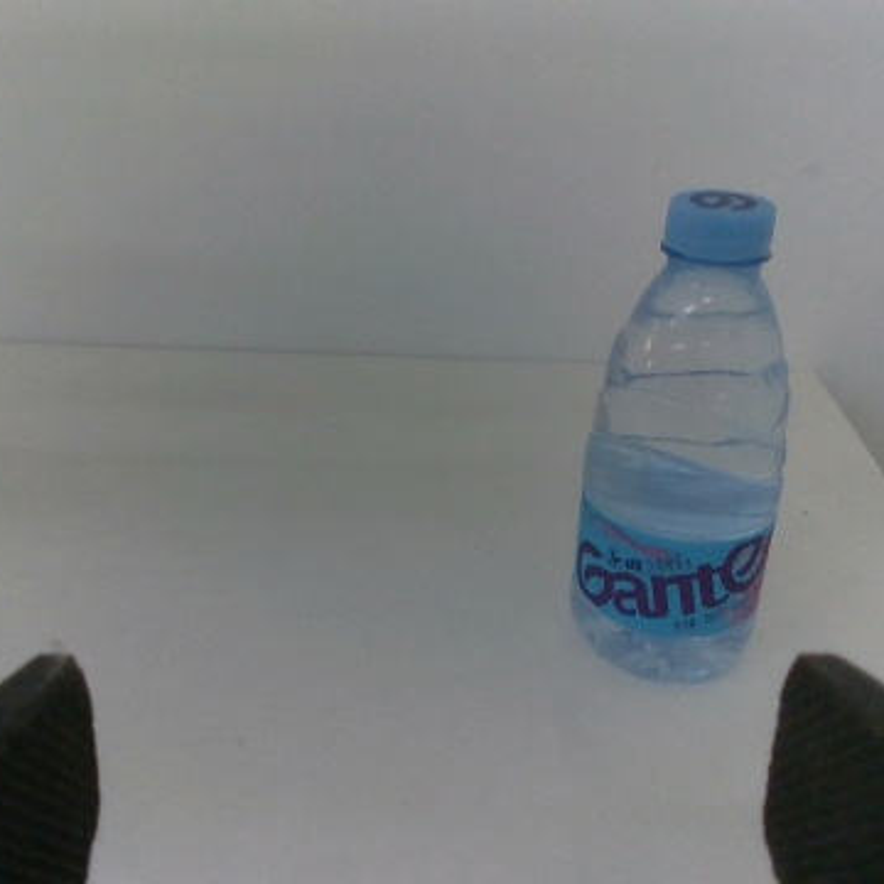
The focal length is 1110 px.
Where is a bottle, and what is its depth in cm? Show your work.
Location: (683, 457)
Endpoints: (656, 679), (717, 192)
Apparent span = √((717 - 656)² + (679 - 192)²) = 491 px
Actual span ≈ 16.5 cm
Depth = focal length × actual span / apparent span = 1110 × 16.5 / 491 = 37.3 cm
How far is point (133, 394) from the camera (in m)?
0.590
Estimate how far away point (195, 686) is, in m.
0.382
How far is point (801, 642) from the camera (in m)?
0.415
